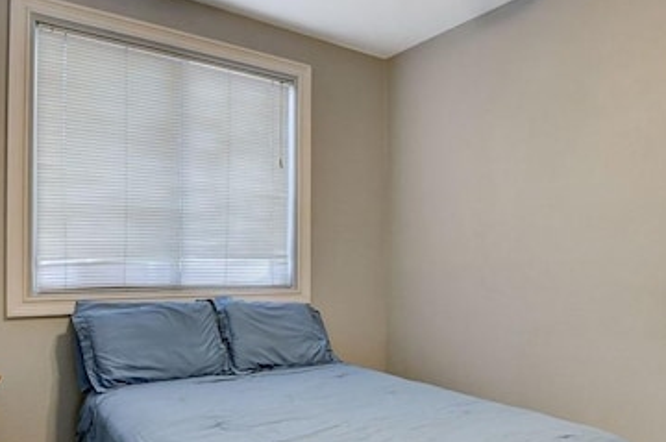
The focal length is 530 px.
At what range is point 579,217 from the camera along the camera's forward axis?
271 centimetres

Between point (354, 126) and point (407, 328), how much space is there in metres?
1.49

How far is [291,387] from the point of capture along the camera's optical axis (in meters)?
2.39

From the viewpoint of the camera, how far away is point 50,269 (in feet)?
8.66

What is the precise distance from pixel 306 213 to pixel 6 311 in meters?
1.79

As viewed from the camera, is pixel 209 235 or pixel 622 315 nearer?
pixel 622 315

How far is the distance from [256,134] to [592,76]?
6.33ft

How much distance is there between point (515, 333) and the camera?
295 cm

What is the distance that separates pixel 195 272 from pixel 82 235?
2.13ft

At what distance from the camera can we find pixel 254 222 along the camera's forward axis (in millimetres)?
3363

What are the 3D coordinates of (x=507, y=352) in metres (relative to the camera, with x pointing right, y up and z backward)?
(1.01, -0.76, -2.98)

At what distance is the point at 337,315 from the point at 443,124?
1467mm

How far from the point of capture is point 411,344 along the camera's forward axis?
362 centimetres

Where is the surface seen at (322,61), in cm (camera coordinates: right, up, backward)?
(-7, 107, -371)

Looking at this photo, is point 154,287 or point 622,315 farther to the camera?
point 154,287

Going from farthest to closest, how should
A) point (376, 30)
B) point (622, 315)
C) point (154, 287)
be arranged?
point (376, 30), point (154, 287), point (622, 315)

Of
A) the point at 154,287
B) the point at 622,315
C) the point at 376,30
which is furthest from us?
the point at 376,30

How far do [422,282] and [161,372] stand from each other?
183 cm

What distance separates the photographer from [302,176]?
3.53 m

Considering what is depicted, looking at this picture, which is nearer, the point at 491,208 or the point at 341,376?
the point at 341,376

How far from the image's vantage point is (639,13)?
257cm

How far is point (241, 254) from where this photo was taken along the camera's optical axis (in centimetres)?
329

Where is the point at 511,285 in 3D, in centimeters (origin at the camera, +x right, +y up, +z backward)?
(102, -38, -300)
